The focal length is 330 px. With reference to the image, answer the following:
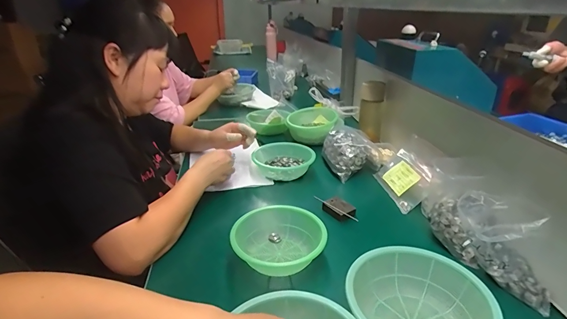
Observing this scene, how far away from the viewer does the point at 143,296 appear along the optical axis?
338mm

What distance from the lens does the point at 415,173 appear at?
77.8 cm

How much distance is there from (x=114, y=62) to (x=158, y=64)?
88 mm

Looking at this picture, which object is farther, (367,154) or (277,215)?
(367,154)

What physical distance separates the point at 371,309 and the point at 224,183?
46.3cm

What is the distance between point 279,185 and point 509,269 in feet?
1.656

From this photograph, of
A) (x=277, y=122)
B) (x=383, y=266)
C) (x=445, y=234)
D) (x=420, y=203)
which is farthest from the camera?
(x=277, y=122)

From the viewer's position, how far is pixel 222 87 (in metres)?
1.454

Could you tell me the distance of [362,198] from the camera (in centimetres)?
89.7

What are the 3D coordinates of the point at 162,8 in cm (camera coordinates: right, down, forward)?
(-45.9, -57.3, 126.8)

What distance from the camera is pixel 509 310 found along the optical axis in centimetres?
49.6

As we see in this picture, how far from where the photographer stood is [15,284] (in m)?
0.321

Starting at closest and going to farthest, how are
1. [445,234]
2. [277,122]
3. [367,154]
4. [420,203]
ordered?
[445,234] → [420,203] → [367,154] → [277,122]

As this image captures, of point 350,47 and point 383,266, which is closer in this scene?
point 383,266

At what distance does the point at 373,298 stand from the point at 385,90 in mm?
686

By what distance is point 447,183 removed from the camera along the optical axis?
2.283ft

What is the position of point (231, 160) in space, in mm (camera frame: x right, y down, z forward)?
(-125, 3, 797)

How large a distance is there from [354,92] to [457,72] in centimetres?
38.9

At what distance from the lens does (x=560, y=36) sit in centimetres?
120.2

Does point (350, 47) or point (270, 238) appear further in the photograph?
point (350, 47)

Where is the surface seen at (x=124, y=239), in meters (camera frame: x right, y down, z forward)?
(-0.261, 0.132, 0.550)

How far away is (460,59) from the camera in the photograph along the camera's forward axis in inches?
40.60

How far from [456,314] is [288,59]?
174.8 centimetres
